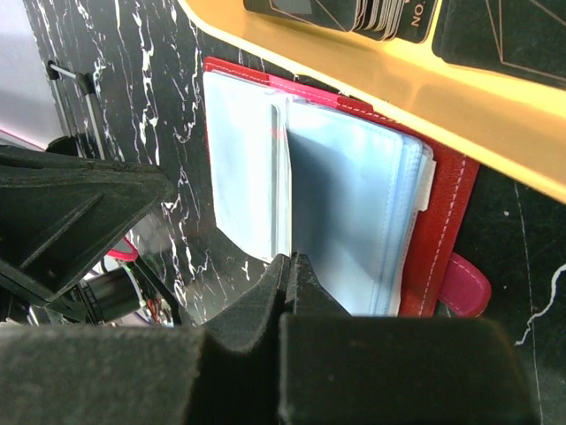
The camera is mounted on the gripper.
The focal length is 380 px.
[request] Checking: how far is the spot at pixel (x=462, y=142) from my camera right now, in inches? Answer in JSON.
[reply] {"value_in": 2.8}
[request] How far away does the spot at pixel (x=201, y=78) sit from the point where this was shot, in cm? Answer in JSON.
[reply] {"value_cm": 22.7}
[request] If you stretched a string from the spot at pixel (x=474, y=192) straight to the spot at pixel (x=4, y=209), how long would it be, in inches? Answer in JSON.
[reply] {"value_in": 7.6}
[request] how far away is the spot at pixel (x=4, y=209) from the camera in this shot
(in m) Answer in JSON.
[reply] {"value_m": 0.177}
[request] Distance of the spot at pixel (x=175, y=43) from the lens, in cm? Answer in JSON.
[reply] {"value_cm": 24.0}
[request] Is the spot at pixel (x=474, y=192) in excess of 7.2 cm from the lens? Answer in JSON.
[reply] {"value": true}
